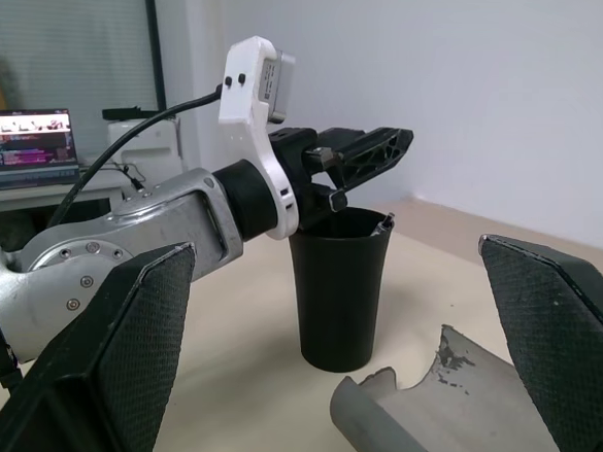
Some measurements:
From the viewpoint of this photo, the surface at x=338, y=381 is 30.8 cm away.
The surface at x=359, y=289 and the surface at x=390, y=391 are 7.6 cm apart.
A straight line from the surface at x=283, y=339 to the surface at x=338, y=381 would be 7.1 cm long.
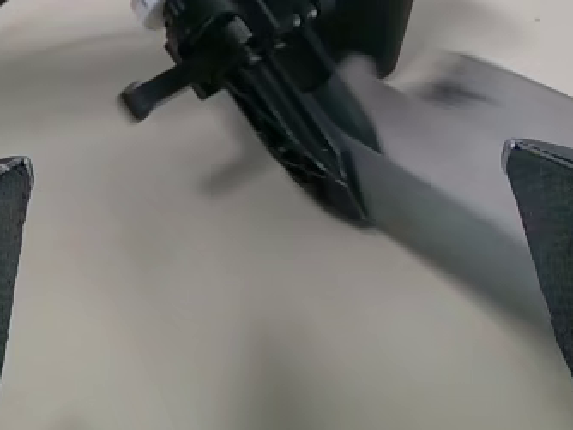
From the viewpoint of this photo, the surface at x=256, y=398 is 20.1 cm away.
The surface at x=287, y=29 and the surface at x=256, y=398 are 12.3 cm apart.
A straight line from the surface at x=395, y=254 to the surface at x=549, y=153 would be 15.3 cm long.
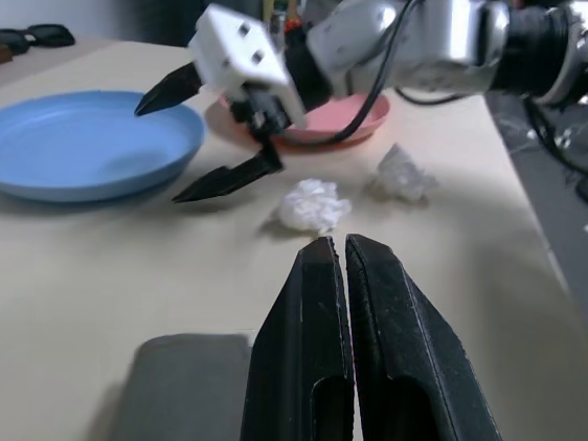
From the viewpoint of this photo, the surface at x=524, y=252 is 29.6 cm away.
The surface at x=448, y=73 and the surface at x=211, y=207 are 19.8 cm apart.
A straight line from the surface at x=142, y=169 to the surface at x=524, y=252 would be 31.1 cm long.
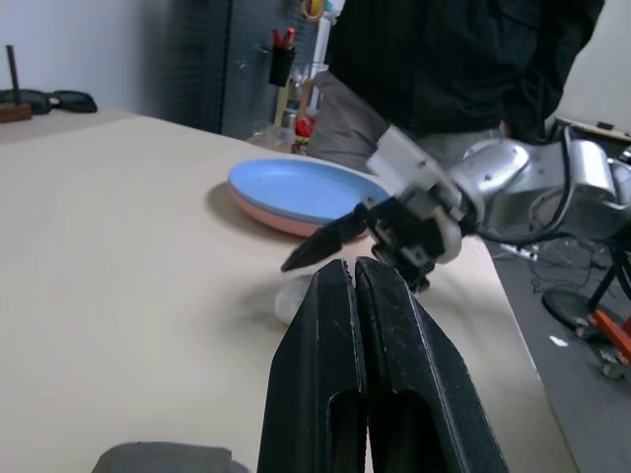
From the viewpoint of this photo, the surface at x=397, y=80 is 79.5 cm away.
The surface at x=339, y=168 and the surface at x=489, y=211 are 32.7 cm apart.
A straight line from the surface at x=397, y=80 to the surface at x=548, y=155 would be 56.8 cm long.
